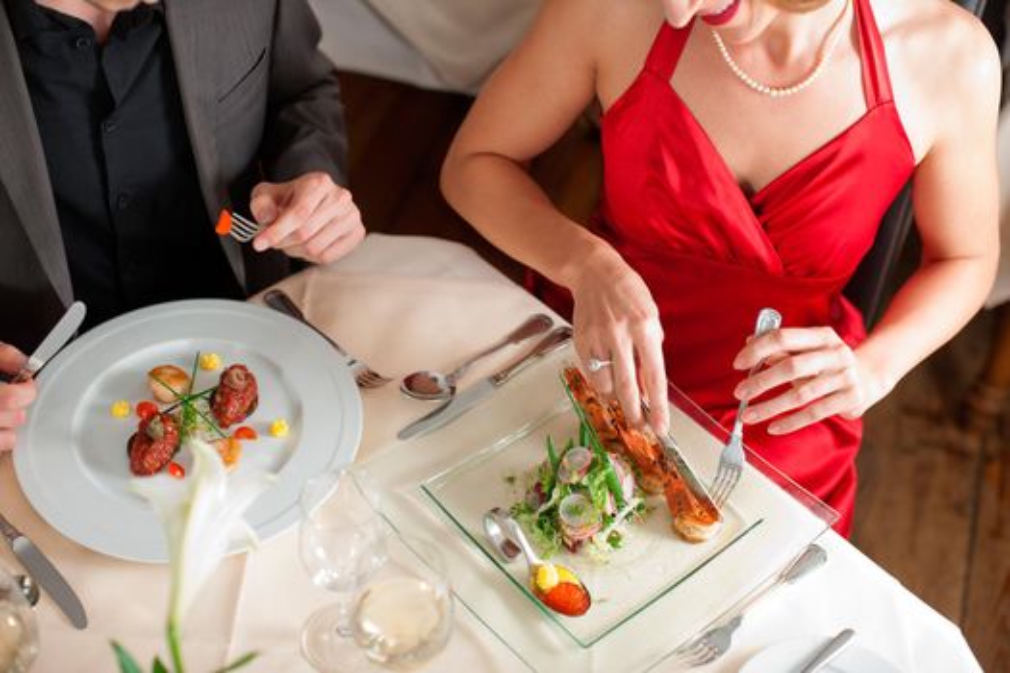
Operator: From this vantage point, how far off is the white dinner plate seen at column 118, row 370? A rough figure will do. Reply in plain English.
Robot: Looking through the camera, the white dinner plate seen at column 118, row 370 is about 1.5 m away.
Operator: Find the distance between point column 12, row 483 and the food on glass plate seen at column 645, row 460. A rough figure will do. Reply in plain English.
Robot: The food on glass plate seen at column 645, row 460 lies at a distance from point column 12, row 483 of about 0.5 m.
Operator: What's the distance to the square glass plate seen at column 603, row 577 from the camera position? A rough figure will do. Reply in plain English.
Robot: Looking through the camera, the square glass plate seen at column 603, row 577 is about 1.4 m away.
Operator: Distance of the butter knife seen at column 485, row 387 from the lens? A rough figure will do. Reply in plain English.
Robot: From where the picture was taken, the butter knife seen at column 485, row 387 is about 1.5 m away.
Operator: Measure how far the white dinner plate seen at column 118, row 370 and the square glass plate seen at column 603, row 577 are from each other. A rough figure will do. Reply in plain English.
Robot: The real-world distance between the white dinner plate seen at column 118, row 370 and the square glass plate seen at column 603, row 577 is approximately 0.5 m.
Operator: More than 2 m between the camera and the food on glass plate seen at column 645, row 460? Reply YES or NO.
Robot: NO
